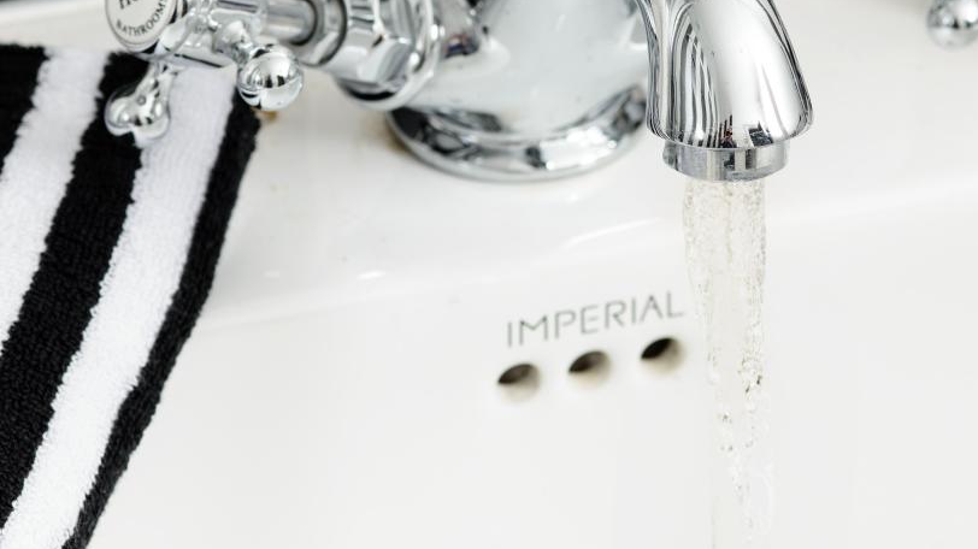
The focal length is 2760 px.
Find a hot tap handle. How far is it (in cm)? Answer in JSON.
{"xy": [195, 1], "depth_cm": 57.9}
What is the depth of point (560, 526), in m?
0.688
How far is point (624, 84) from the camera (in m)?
0.669
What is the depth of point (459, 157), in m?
0.671
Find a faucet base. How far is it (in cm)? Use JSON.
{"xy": [519, 149], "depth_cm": 67.0}
